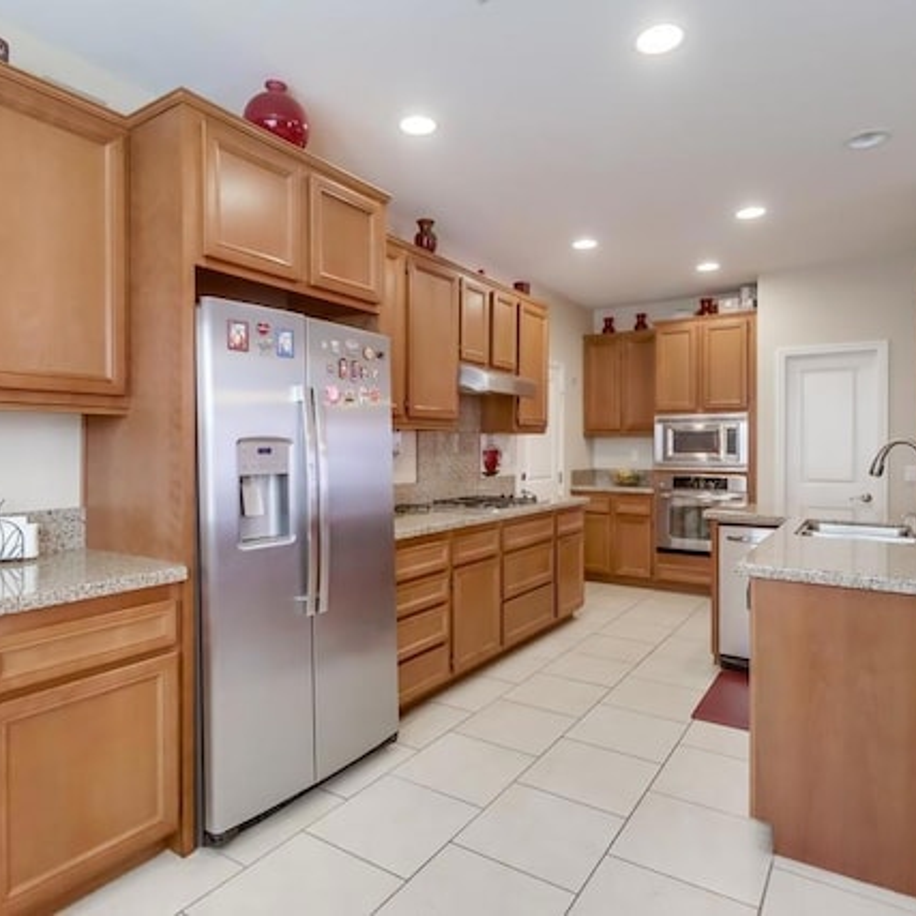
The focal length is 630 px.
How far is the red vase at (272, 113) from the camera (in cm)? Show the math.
Edge pixels: (245, 105), (309, 139)
True span ≈ 26.8 cm
Span in pixels = √((309 - 245)² + (139 - 105)²) = 72 px
Depth = focal length × true span / span in pixels = 630 × 26.8 / 72 = 234.5 cm
